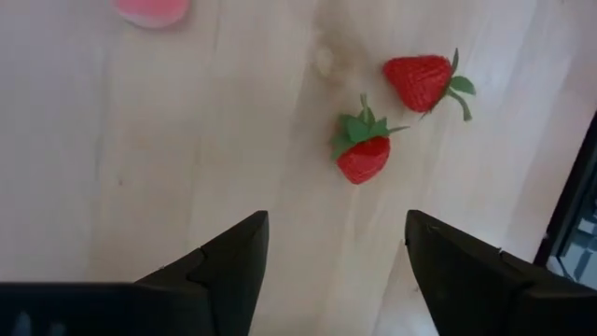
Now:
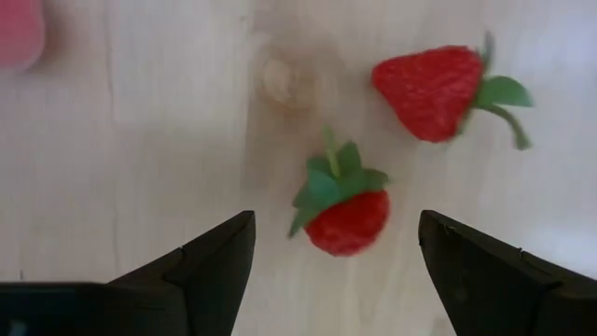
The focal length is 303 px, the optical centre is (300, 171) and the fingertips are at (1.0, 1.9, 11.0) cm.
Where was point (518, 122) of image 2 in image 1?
[466, 105]
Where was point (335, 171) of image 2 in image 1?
[366, 120]
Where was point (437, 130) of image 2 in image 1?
[424, 103]
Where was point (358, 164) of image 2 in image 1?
[374, 120]
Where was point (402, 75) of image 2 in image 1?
[405, 67]
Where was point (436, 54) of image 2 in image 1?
[425, 58]
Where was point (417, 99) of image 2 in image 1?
[413, 83]
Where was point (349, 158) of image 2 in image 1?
[371, 115]
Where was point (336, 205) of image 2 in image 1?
[361, 142]
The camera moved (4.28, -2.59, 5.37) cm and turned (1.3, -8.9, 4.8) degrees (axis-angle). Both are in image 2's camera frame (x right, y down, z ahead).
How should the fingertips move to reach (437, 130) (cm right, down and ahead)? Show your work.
Same point in image 1: (424, 103)
Lens distortion: small
With the camera's turn undone = (424, 103) rotated by (-1.3, 8.9, -4.8) degrees = (476, 92)
Parallax in x = 476 − 437 = 39 px
Pixels from centre = 476 − 300 = 176 px
Depth = (focal length × move right − pixels from centre × move ahead) ÷ parallax = (303 × 4.28 − 176 × 5.37) ÷ 39 = (1296.84 − 945.12) ÷ 39 = 351.72 ÷ 39 = 9.0 cm
Right of the camera = (x − centre x) × depth ÷ focal length = (437 − 300) × 9.0 ÷ 303 = 4.1 cm
Down from the camera = (y − centre y) × depth ÷ focal length = (130 − 171) × 9.0 ÷ 303 = -1.2 cm
Offset = (right, down, depth) − fingertips = (4.1, -1.2, 9.0) − (1.0, 1.9, 11.0) = (3.1, -3.1, -2.0) cm
Would the fingertips close on that exact spot? no
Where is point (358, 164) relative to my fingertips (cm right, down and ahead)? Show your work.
Same point in image 1: (374, 120)
Lens distortion: small
With the camera's turn undone = (374, 120) rotated by (-1.3, 8.9, -4.8) degrees = (421, 116)
Parallax in x = 421 − 358 = 63 px
Pixels from centre = 421 − 300 = 121 px
Depth = (focal length × move right − pixels from centre × move ahead) ÷ parallax = (303 × 4.28 − 121 × 5.37) ÷ 63 = (1296.84 − 649.77) ÷ 63 = 647.07 ÷ 63 = 10.3 cm
Right of the camera = (x − centre x) × depth ÷ focal length = (358 − 300) × 10.3 ÷ 303 = 2.0 cm
Down from the camera = (y − centre y) × depth ÷ focal length = (164 − 171) × 10.3 ÷ 303 = -0.2 cm
Offset = (right, down, depth) − fingertips = (2.0, -0.2, 10.3) − (1.0, 1.9, 11.0) = (1.0, -2.1, -0.7) cm
Would the fingertips close on that exact spot? no
